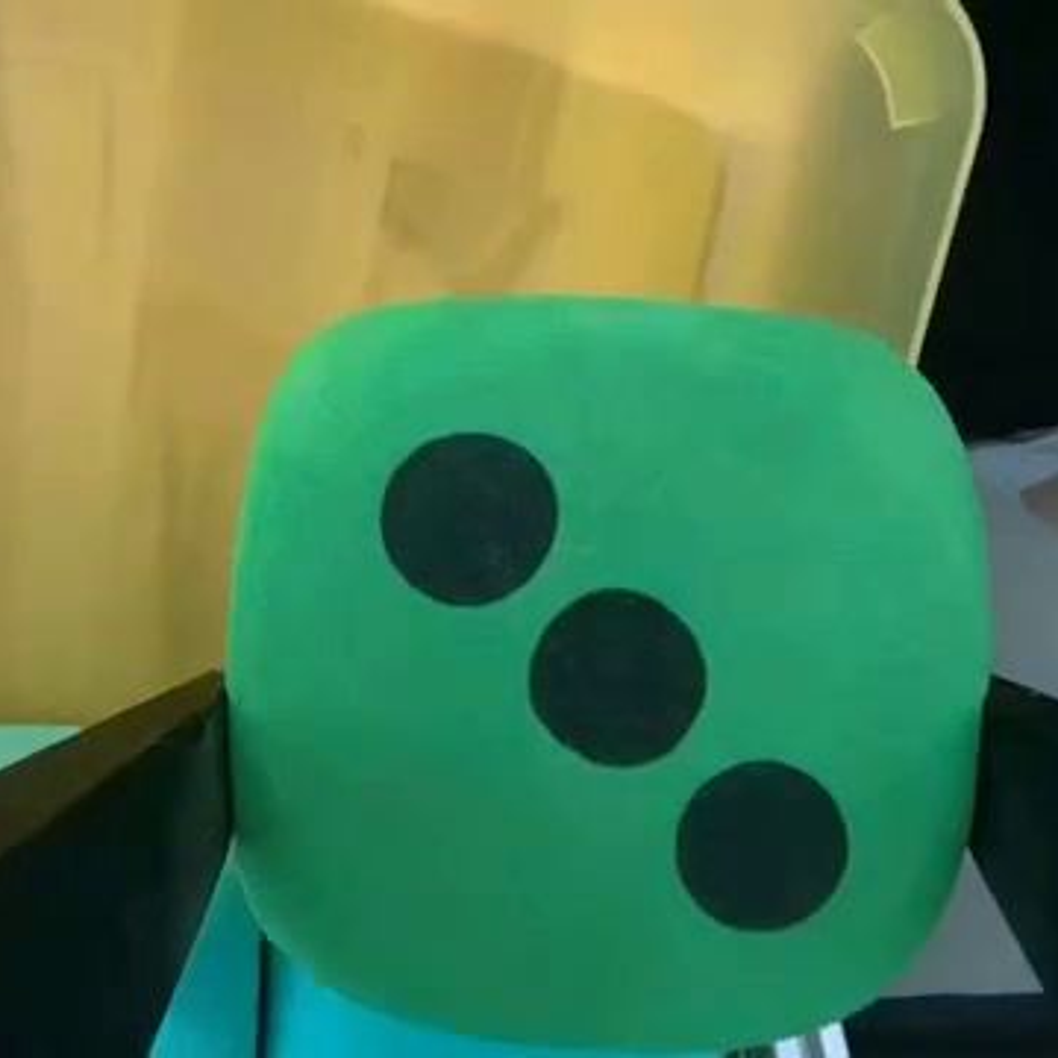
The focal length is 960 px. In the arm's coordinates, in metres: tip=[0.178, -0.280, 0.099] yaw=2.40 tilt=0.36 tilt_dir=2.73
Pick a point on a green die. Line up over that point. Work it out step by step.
Green die: at (609, 650)
Going straight down, the gripper lands at: (599, 703)
Error right in the image ~ -0.005 m
Error up in the image ~ 0.012 m
Image right, in the arm's axes = (cos(yaw), sin(yaw)) = (cos(2.40), sin(2.40)) = (-0.737, 0.675)
Image up, in the arm's axes = (-sin(yaw), cos(yaw)) = (-0.675, -0.737)
Move = error right * image right + error up * image up = -0.005 * (-0.737, 0.675) + 0.012 * (-0.675, -0.737) = (-0.004, -0.012) m
Goal = tip + move = (0.178, -0.280) + (-0.004, -0.012) = (0.174, -0.292) m
Length of the move = sqrt((-0.004)**2 + (-0.012)**2) = 0.013 m
Already lined up (within 0.02 m)? 0.013 < 0.02, so yes
